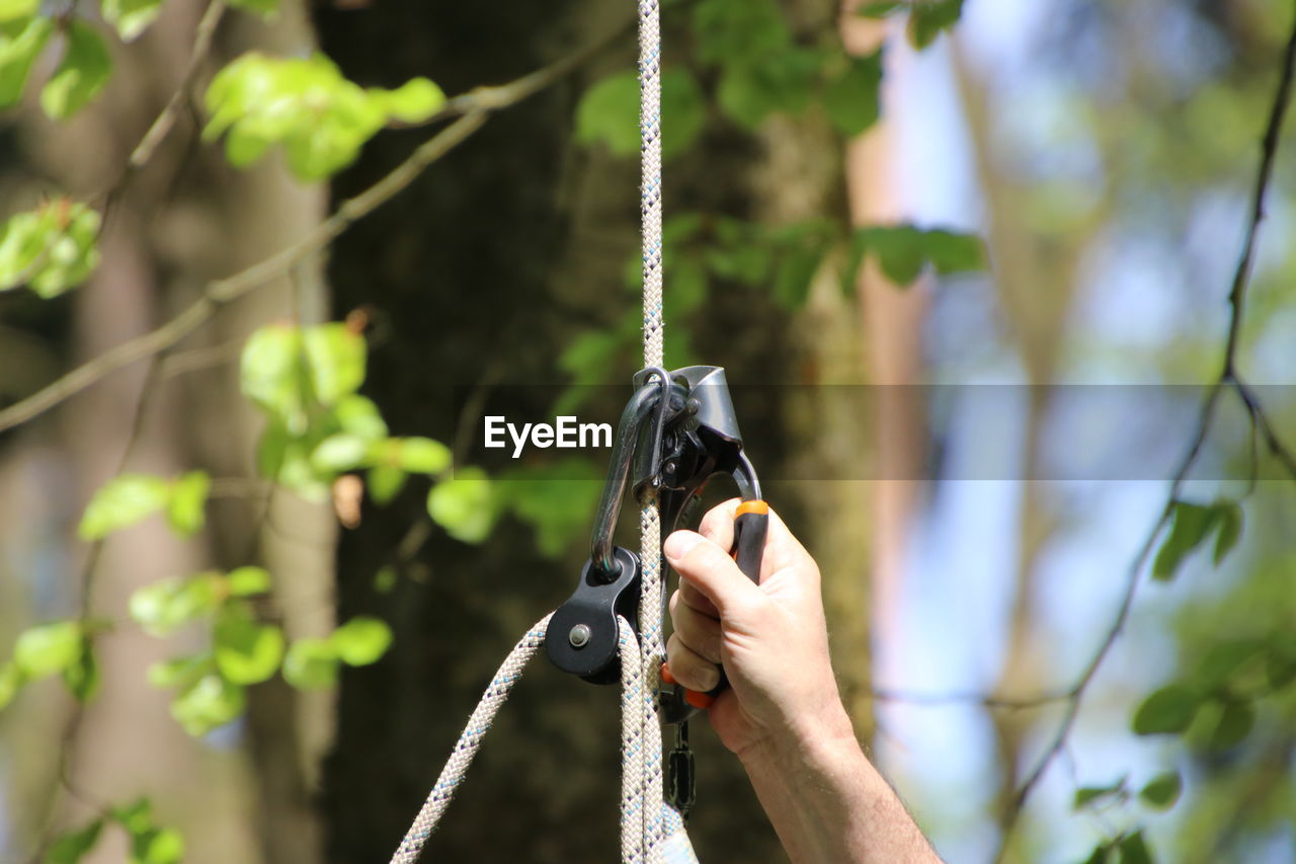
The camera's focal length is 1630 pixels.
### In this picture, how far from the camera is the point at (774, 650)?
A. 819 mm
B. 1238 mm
A

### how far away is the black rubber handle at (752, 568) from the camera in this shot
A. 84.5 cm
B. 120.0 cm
A

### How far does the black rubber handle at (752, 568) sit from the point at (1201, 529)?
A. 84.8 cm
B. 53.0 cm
B

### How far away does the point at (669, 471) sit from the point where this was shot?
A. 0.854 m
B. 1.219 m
A

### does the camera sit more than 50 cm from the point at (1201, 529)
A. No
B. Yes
B

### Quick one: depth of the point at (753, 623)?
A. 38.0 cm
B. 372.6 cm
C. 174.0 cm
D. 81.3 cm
D

